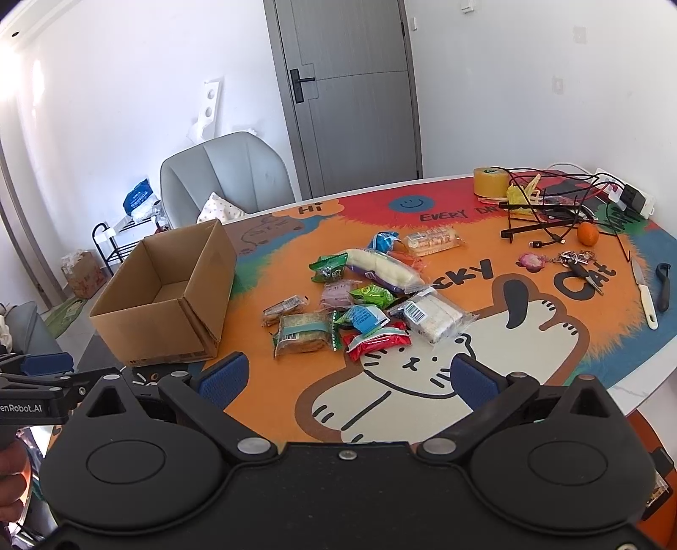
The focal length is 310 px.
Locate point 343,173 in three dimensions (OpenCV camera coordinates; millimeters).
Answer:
(-26, -704, 2021)

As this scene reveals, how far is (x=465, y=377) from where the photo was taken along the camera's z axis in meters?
0.112

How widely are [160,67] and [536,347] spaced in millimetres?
2247

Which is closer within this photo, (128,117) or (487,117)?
(487,117)

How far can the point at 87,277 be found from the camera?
6.149ft

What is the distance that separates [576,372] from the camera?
0.249m

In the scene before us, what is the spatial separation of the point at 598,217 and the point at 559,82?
481 millimetres

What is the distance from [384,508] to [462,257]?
434mm

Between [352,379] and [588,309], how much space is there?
302mm

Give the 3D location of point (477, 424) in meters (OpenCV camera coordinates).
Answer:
(0.030, 0.033, 0.063)

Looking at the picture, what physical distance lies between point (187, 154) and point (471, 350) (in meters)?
1.055

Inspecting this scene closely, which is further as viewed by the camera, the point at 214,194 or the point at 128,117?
the point at 128,117

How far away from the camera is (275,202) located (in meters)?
1.077

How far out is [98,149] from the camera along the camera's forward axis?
156.6cm

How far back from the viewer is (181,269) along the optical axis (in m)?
0.471

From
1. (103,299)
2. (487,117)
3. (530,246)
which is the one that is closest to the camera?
(103,299)

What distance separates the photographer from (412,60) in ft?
5.297

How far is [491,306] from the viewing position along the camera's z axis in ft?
1.144

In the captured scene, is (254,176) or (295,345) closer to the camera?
(295,345)

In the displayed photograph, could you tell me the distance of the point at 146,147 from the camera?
65.53 inches

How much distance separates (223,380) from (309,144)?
198.8 cm

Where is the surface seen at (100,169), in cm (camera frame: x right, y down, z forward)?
(-177.0, -78.8, 164.9)

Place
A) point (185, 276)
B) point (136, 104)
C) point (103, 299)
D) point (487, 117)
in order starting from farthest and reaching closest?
point (136, 104) → point (487, 117) → point (185, 276) → point (103, 299)
